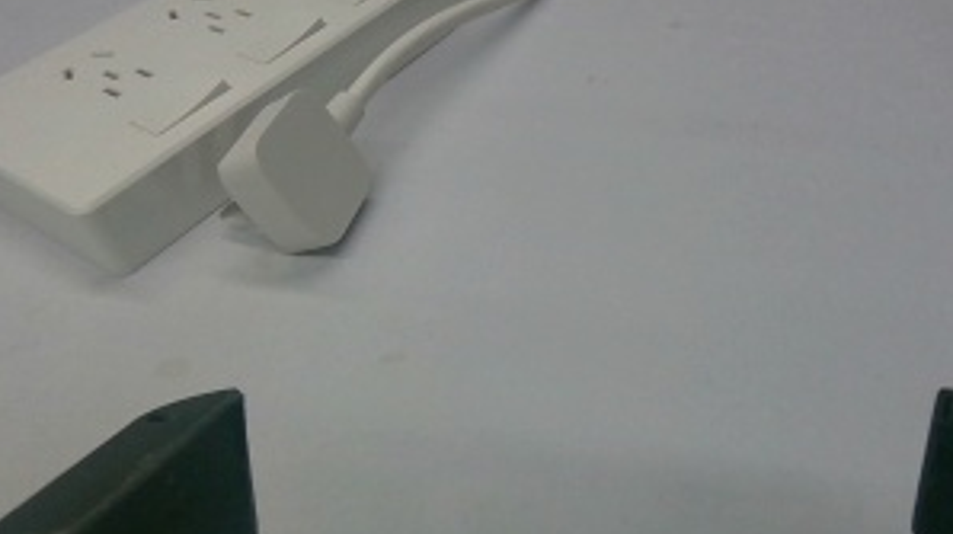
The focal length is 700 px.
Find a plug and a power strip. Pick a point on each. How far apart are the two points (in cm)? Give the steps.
Plug: at (295, 171), depth ≈ 19.0 cm
Power strip: at (87, 139), depth ≈ 20.6 cm
Offset across the image ≈ 6.9 cm
Depth offset = 20.6 - 19.0 = 1.6 cm
Distance = √(offset across the image² + depth offset²) = √(6.9² + 1.6²) = 7.1 cm
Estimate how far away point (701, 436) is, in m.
0.17
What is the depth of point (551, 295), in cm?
19.4
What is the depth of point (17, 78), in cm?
23.0
